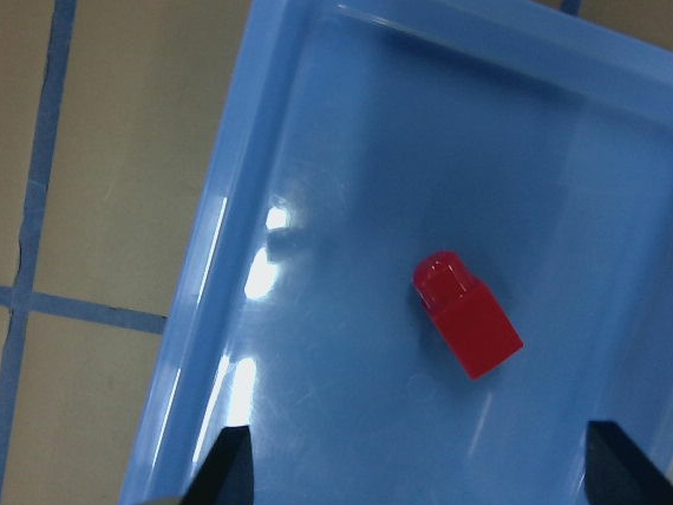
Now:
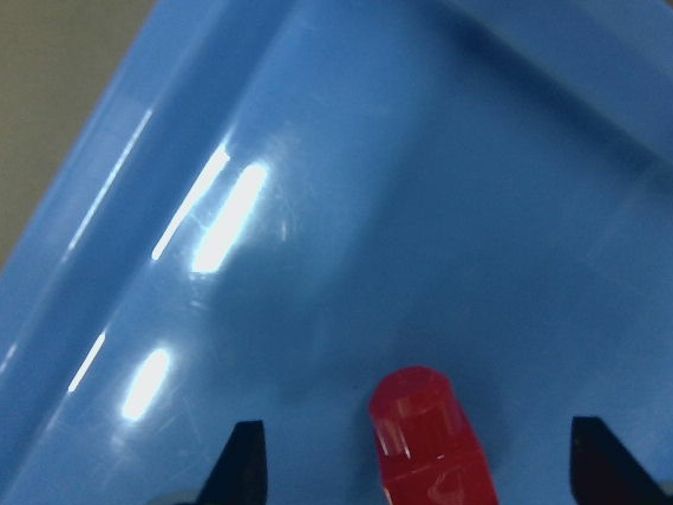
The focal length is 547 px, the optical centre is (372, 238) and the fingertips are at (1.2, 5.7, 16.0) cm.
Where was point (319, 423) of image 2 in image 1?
[385, 309]
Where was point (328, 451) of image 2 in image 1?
[395, 325]
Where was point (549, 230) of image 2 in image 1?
[495, 150]
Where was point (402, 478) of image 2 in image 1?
[442, 314]
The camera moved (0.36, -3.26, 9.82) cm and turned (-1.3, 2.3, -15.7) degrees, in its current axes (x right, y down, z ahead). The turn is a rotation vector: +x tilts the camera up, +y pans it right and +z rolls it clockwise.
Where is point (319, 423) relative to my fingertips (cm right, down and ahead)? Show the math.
Same point in image 1: (385, 309)
Lens distortion: small
With the camera's turn undone = (385, 309) rotated by (1.3, -2.3, 15.7) degrees = (345, 294)
Disparity in y = 294 - 423 = -129 px
Pixels from centre = 294 - 238 = 56 px
Depth = (focal length * move down - pixels from centre * move ahead) / disparity = (547 * (-3.26) - 56 * 9.82) / (-129) = (-1783.22 - 549.92) / (-129) = -2333.14 / (-129) = 18.1 cm
Right of the camera = (x - centre x) * depth / focal length = (319 - 372) * 18.1 / 547 = -1.8 cm
Down from the camera = (y - centre y) * depth / focal length = (423 - 238) * 18.1 / 547 = 6.1 cm
From the fingertips = (right, down, depth) - fingertips = (-1.8, 6.1, 18.1) - (1.2, 5.7, 16.0) = (-3.0, 0.4, 2.1) cm
Is that point where the fingertips would close? no
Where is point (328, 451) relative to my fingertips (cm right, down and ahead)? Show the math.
Same point in image 1: (395, 325)
Lens distortion: small
With the camera's turn undone = (395, 325) rotated by (1.3, -2.3, 15.7) degrees = (351, 312)
Disparity in y = 312 - 451 = -139 px
Pixels from centre = 312 - 238 = 74 px
Depth = (focal length * move down - pixels from centre * move ahead) / disparity = (547 * (-3.26) - 74 * 9.82) / (-139) = (-1783.22 - 726.68) / (-139) = -2509.9 / (-139) = 18.1 cm
Right of the camera = (x - centre x) * depth / focal length = (328 - 372) * 18.1 / 547 = -1.5 cm
Down from the camera = (y - centre y) * depth / focal length = (451 - 238) * 18.1 / 547 = 7.0 cm
From the fingertips = (right, down, depth) - fingertips = (-1.5, 7.0, 18.1) - (1.2, 5.7, 16.0) = (-2.7, 1.3, 2.1) cm
Is that point where the fingertips would close? no
